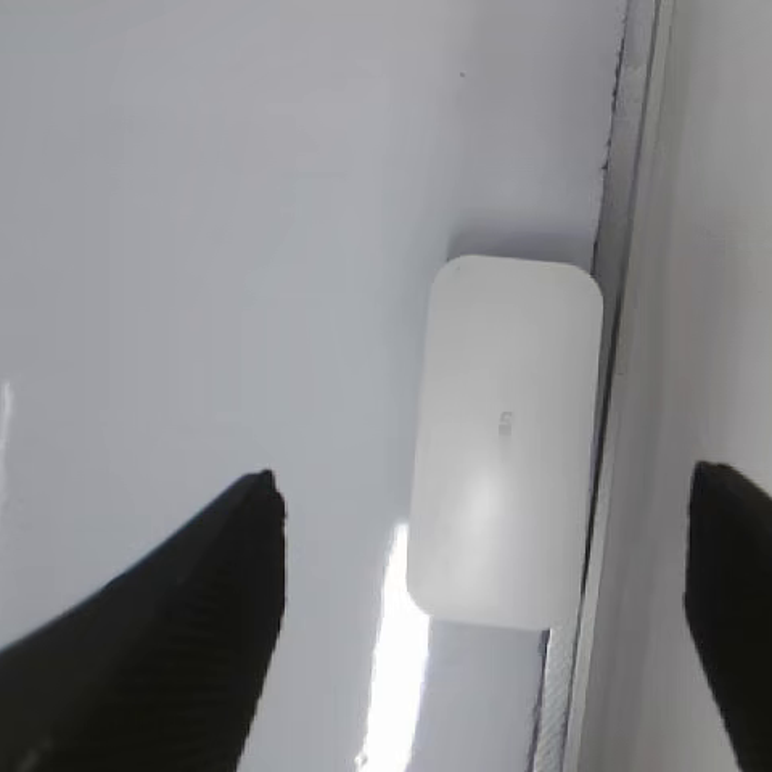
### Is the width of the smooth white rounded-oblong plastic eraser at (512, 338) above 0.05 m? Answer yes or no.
yes

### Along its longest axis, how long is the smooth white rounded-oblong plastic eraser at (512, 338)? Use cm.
Probably 13.4 cm.

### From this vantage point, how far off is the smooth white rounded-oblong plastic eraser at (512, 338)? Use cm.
It's 29.1 cm away.

